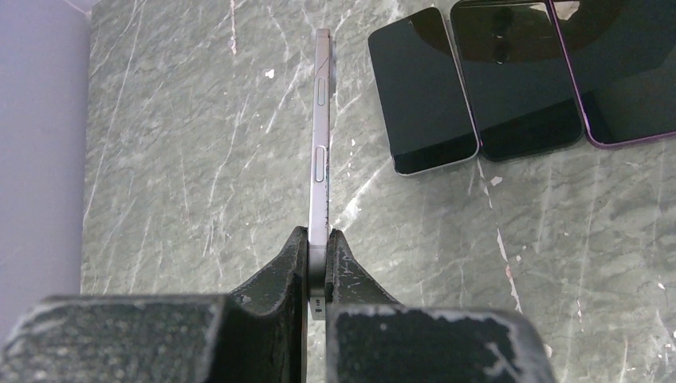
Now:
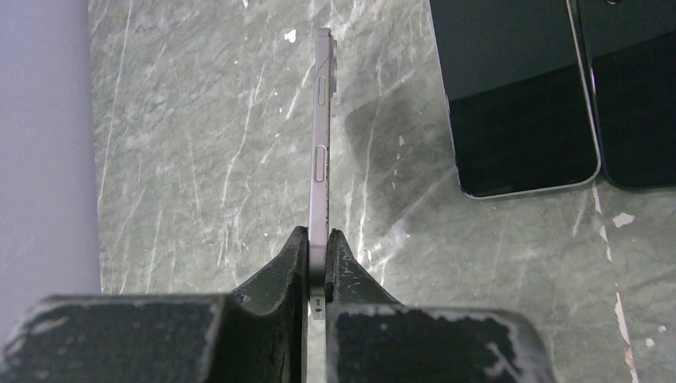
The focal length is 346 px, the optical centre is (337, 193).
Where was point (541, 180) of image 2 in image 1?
[445, 159]
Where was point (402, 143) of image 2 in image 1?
[353, 144]
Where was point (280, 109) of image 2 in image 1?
[261, 126]
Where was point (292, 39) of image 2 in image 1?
[271, 76]
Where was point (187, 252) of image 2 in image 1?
[174, 249]
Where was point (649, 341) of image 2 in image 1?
[518, 257]
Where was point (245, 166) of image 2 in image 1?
[230, 171]
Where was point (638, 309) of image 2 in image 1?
[510, 237]
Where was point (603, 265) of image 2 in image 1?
[488, 211]
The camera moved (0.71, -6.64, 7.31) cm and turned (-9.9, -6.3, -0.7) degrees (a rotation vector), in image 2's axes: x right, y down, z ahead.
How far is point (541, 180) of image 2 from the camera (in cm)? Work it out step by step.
In image 1: (445, 159)
Lens distortion: small
Without the rotation = (445, 159) rotated by (9.9, 6.3, 0.7) degrees = (494, 96)
Shift in y = 96 - 180 = -84 px
Pixels from centre = 96 - 193 = -97 px
Depth = (focal length × move down - pixels from centre × move ahead) / shift = (346 × (-6.64) - (-97) × 7.31) / (-84) = (-2297.44 - (-709.07)) / (-84) = -1588.37 / (-84) = 18.9 cm
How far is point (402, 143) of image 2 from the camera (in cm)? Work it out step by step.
In image 1: (353, 144)
Lens distortion: small
Without the rotation = (353, 144) rotated by (9.9, 6.3, 0.7) degrees = (394, 80)
Shift in y = 80 - 143 = -63 px
Pixels from centre = 80 - 193 = -113 px
Depth = (focal length × move down - pixels from centre × move ahead) / shift = (346 × (-6.64) - (-113) × 7.31) / (-63) = (-2297.44 - (-826.03)) / (-63) = -1471.41 / (-63) = 23.4 cm
